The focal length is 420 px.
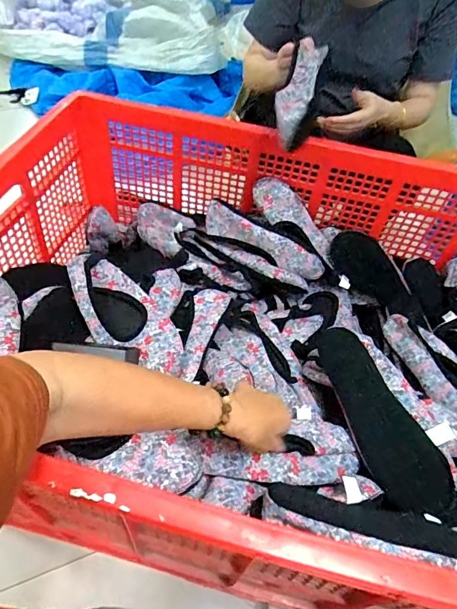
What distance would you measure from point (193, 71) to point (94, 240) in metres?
1.448

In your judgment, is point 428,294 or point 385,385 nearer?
point 385,385

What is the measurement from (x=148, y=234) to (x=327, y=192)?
377 mm

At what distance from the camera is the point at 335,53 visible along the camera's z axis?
0.983m

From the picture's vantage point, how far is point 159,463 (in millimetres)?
460

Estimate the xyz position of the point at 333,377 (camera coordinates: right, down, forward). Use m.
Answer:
(0.166, 0.115, 0.662)

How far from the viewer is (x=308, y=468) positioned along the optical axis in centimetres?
55.8

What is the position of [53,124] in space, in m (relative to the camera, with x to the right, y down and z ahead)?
(-0.319, -0.327, 0.758)

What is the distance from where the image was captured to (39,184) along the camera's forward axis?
2.356 feet

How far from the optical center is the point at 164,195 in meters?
0.941

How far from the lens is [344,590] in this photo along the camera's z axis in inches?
19.79

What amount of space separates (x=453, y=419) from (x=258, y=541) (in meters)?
0.376

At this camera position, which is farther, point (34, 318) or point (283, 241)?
point (283, 241)

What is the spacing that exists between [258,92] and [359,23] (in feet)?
0.985

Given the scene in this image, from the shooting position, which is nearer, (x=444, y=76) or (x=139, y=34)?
(x=444, y=76)

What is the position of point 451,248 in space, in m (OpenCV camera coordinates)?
(0.476, -0.120, 0.889)

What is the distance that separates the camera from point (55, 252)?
2.758 feet

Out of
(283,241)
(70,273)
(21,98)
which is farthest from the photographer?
(21,98)

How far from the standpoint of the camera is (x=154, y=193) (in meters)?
0.940

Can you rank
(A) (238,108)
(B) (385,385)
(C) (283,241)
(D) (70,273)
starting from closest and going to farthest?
(B) (385,385) < (D) (70,273) < (C) (283,241) < (A) (238,108)

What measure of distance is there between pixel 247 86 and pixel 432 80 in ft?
1.560

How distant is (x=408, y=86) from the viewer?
1.068m

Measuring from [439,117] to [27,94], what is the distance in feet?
5.390
